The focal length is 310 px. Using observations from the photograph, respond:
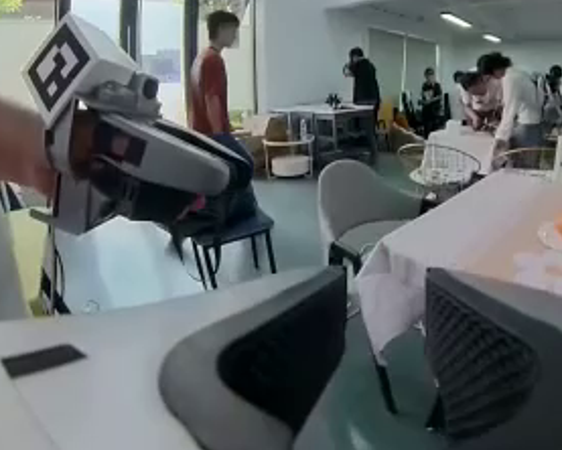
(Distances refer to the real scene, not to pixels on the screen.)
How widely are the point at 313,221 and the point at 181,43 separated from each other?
3.091m

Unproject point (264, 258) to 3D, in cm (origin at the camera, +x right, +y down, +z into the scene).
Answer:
(-11.4, 23.2, 229.7)

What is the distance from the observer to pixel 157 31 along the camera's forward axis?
11.840 feet

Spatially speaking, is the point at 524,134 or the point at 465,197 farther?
the point at 524,134

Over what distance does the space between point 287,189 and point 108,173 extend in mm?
3280

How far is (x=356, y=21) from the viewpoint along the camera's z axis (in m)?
4.727

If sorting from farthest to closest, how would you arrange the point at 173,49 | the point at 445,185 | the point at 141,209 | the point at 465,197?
1. the point at 173,49
2. the point at 445,185
3. the point at 465,197
4. the point at 141,209

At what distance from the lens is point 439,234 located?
0.659 meters

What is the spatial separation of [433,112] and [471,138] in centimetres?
393.7

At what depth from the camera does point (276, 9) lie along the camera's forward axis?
3.959 metres

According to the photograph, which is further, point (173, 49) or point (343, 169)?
point (173, 49)

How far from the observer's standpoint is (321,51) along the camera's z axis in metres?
4.615

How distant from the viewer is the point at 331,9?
4.326m

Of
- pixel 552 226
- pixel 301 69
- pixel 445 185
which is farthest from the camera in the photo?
pixel 301 69

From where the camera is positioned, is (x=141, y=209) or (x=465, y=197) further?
(x=465, y=197)

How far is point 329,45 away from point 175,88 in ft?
8.666

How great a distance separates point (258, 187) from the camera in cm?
363.6

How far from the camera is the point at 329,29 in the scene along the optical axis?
4524 millimetres

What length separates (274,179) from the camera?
3820 millimetres

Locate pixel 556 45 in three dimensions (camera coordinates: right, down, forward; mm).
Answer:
(5099, -3143, 3498)

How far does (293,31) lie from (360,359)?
4.520 m

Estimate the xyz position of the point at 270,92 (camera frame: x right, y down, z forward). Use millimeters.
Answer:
(-232, -1945, 4436)

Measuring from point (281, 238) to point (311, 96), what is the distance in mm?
3196
